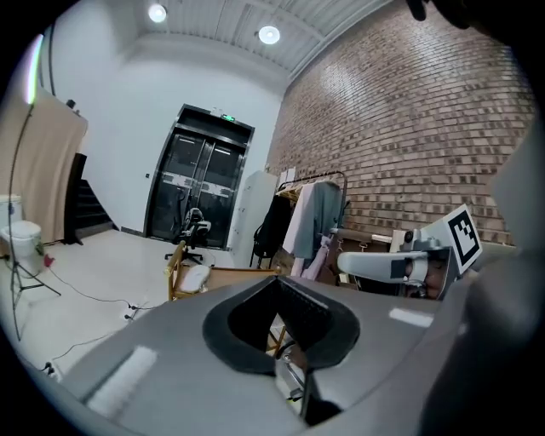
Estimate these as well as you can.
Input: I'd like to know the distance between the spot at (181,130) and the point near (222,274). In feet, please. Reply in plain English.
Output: Straight line: 11.0ft.
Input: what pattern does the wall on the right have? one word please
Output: brick
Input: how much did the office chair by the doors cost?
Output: i can't tell what the chair cost from a photo.
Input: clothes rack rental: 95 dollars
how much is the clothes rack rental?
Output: 95 dollars
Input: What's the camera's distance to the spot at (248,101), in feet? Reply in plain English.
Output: Estimated at 9.2ft.
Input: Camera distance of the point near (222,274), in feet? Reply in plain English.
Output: Around 2.3ft.
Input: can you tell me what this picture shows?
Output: it's a wide, fisheye view of a high-ceilinged room with a brick wall, dark double doors, an office chair, a rack of hanging clothes and a gray surface with part of a gripper up close.
